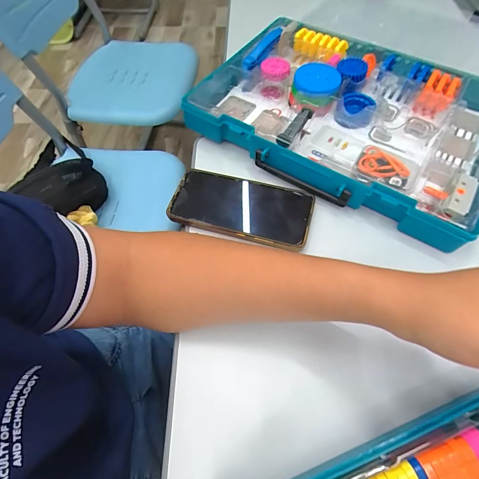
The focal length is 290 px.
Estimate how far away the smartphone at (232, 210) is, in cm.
33.0
